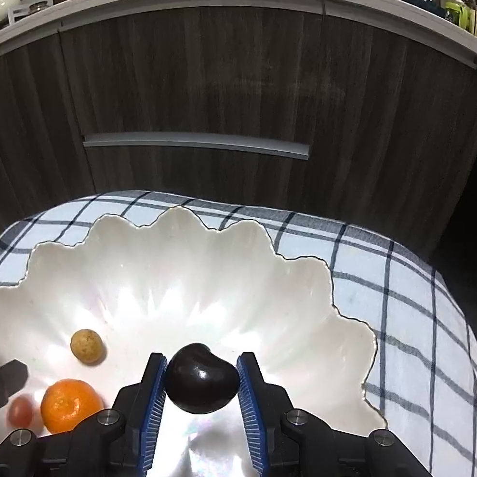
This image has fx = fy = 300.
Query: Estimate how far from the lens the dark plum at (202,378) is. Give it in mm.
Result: Approximately 105mm.
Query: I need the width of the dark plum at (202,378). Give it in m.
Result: About 0.028m across.
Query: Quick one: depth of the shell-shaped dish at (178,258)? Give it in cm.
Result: It's roughly 24.7cm from the lens.
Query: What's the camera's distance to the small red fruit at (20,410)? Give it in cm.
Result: 17.5cm from the camera.
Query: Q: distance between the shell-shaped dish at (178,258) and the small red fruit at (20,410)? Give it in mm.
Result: About 177mm, straight-line.
